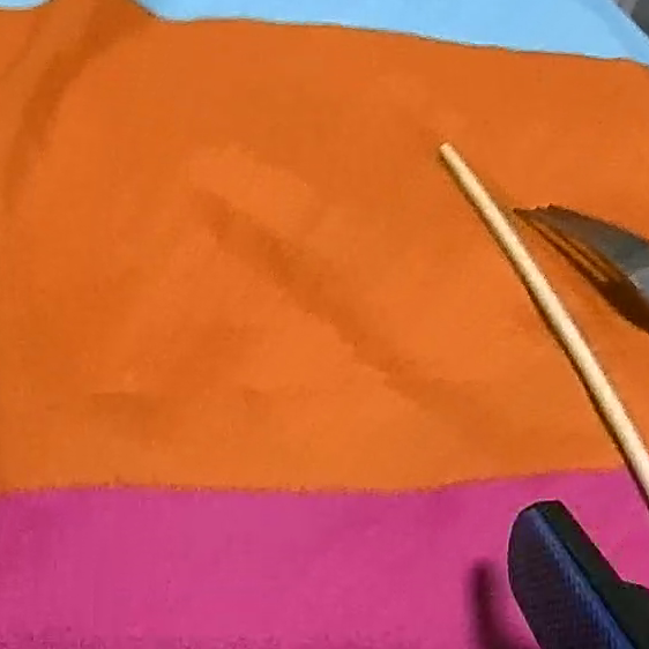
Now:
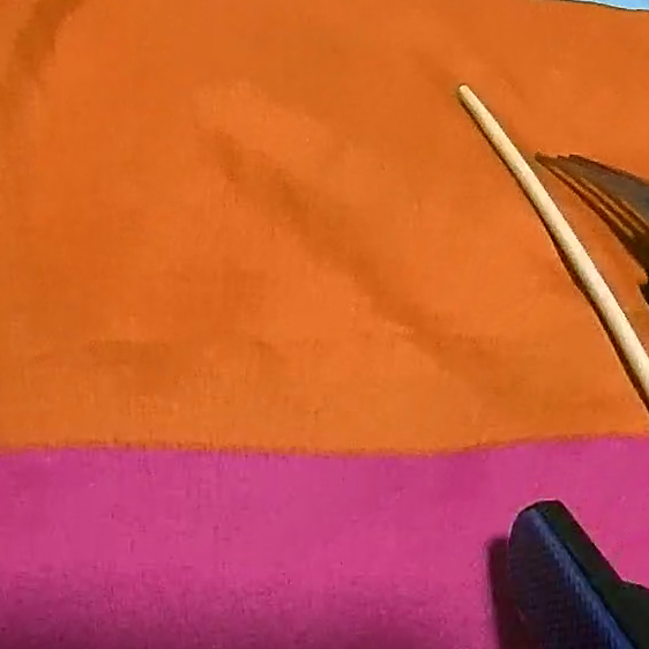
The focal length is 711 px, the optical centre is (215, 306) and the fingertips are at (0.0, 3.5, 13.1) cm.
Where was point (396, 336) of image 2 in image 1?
[377, 382]
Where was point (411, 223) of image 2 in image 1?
[392, 275]
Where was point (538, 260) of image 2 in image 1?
[512, 307]
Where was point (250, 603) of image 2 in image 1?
[240, 628]
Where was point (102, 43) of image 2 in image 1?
[101, 108]
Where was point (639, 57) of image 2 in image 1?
[617, 105]
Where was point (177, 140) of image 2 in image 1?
[171, 201]
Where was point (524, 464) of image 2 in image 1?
[500, 498]
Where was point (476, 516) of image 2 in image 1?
[455, 546]
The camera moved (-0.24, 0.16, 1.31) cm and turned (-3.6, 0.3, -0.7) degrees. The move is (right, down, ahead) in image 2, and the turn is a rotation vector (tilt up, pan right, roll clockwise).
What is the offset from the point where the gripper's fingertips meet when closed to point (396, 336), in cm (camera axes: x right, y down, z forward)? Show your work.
Match in image 1: (377, 382)
Lens distortion: small
With the camera's turn undone = (377, 382) rotated by (3.6, -0.3, 0.7) degrees = (372, 339)
Parallax in x = 372 − 396 = -24 px
Pixels from centre = 372 − 215 = 157 px
Depth = (focal length × move right − pixels from centre × move ahead) / parallax = (711 × (-0.24) − 157 × 1.31) / (-24) = (-170.64 − 205.67) / (-24) = -376.31 / (-24) = 15.7 cm
Right of the camera = (x − centre x) × depth / focal length = (396 − 215) × 15.7 / 711 = 4.0 cm
Down from the camera = (y − centre y) × depth / focal length = (336 − 306) × 15.7 / 711 = 0.7 cm
From the fingertips = (right, down, depth) − fingertips = (4.0, 0.7, 15.7) − (0.0, 3.5, 13.1) = (4.0, -2.8, 2.6) cm
If I closed now, would that point be between the fingertips? no
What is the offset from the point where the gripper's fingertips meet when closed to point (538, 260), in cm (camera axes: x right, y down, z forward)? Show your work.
Match in image 1: (512, 307)
Lens distortion: too large to triangulate
Estimated depth ≈ 16.5 cm
Right of the camera ≈ 8.1 cm
Down from the camera ≈ -1.2 cm
From the fingertips = (right, down, depth) − fingertips = (8.1, -1.2, 16.5) − (0.0, 3.5, 13.1) = (8.1, -4.7, 3.4) cm
If I closed now, would that point be between the fingertips? no
